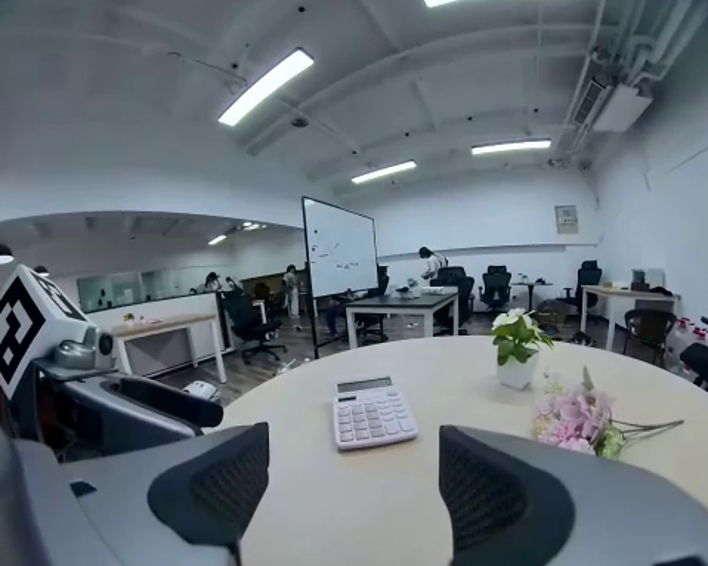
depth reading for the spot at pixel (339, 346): 315 cm
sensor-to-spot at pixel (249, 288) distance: 562 cm
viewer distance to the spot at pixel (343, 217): 245 cm
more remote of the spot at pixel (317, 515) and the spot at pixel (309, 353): the spot at pixel (309, 353)
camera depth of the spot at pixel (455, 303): 253 cm
